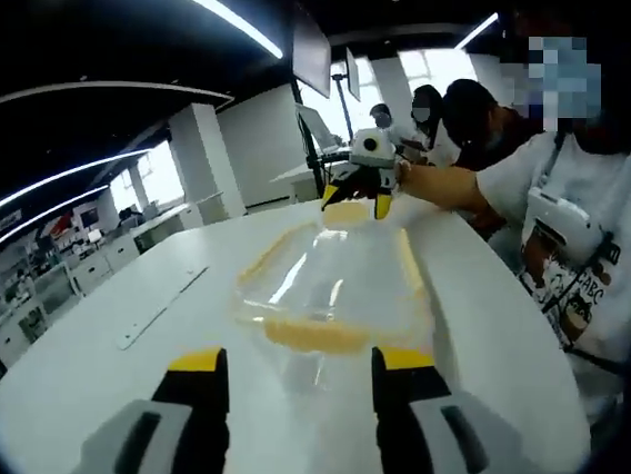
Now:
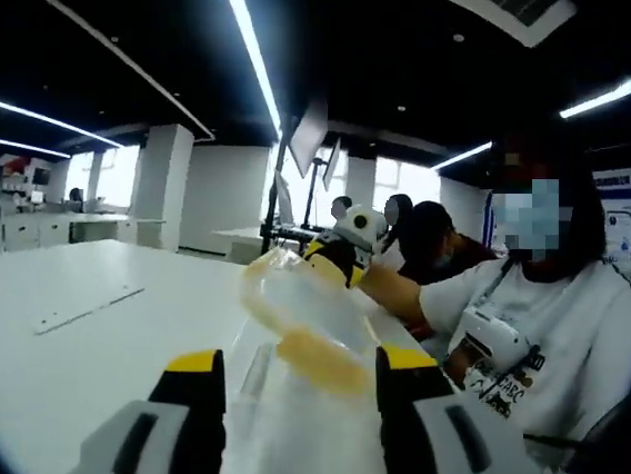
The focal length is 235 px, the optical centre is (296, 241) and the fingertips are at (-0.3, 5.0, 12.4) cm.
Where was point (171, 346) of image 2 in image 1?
[234, 316]
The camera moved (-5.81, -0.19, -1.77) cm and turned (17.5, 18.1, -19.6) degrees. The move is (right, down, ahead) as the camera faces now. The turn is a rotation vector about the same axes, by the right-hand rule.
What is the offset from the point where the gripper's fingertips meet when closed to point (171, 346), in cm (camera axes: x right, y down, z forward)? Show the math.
Same point in image 1: (234, 316)
Lens distortion: too large to triangulate
Depth by eye ~ 26.2 cm
Right of the camera ~ -16.9 cm
Down from the camera ~ 14.2 cm
Offset = (right, down, depth) - fingertips = (-16.9, 14.2, 26.2) - (-0.3, 5.0, 12.4) = (-16.6, 9.2, 13.8) cm
If I closed now, would that point be between the fingertips? no
